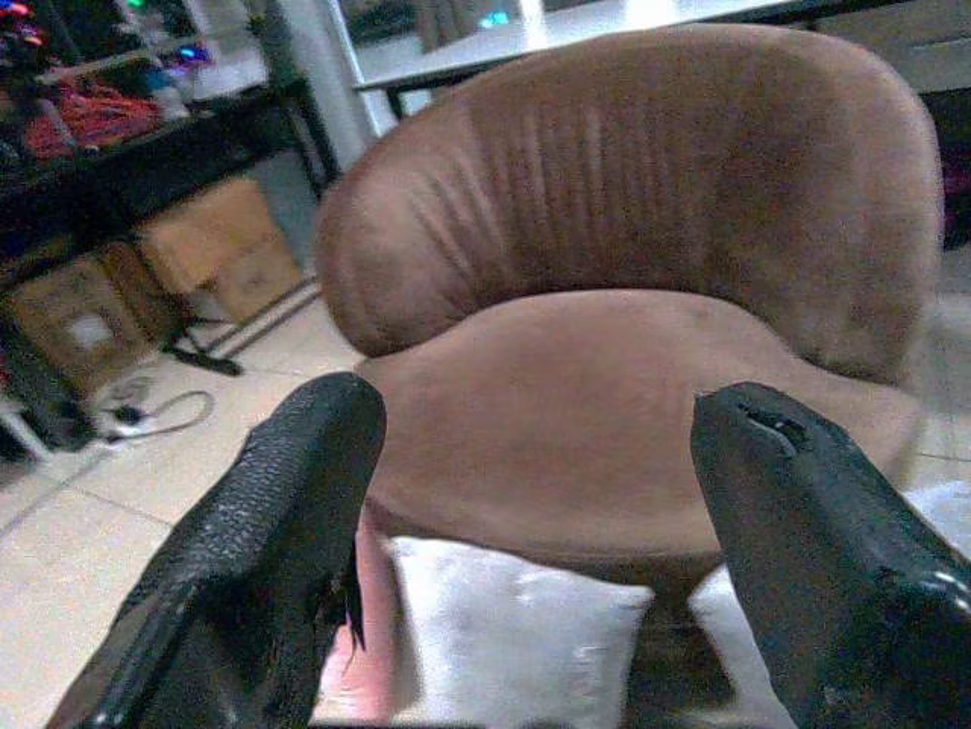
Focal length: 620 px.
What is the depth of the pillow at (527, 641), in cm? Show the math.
Actual size ≈ 21.7 cm
Opposite edges: (410, 627), (630, 655)
Size in pixels = √((630 − 410)² + (655 − 627)²) = 222 px
Depth = focal length × actual size / size in pixels = 620 × 21.7 / 222 = 60.6 cm
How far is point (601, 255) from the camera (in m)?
0.963
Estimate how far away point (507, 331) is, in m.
0.925
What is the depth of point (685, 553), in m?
0.574
